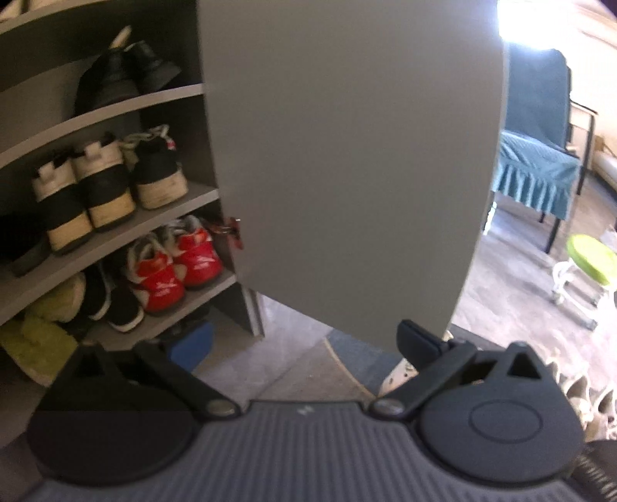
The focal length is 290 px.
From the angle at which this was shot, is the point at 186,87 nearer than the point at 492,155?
No

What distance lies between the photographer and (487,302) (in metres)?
0.738

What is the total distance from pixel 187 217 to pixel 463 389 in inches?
21.57

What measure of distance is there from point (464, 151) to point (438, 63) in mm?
84

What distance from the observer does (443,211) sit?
0.854 feet

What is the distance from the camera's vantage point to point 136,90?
311 millimetres

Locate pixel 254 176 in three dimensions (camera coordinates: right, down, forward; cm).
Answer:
(-7.4, -11.4, 39.0)

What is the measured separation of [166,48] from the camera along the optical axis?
1.170 ft

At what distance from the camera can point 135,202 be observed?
16.55 inches

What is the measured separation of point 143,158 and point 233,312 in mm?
435

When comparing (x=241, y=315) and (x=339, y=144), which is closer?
(x=339, y=144)

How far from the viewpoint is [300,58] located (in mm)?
257

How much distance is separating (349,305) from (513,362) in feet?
1.097

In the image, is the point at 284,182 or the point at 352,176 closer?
the point at 352,176

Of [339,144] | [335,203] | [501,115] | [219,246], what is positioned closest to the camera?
[501,115]

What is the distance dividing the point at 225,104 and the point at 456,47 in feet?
1.003

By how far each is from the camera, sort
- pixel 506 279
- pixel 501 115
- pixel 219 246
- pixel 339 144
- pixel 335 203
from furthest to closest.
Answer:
pixel 506 279 > pixel 219 246 > pixel 335 203 > pixel 339 144 > pixel 501 115

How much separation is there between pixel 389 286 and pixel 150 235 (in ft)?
1.366

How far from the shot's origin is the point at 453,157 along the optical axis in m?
0.228

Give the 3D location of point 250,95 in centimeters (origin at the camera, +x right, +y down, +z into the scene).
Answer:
(-7.3, -20.7, 32.1)

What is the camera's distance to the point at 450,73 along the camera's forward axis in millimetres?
188

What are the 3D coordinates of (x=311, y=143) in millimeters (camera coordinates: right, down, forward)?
(4, -130, 310)

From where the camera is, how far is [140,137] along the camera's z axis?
39.9 centimetres
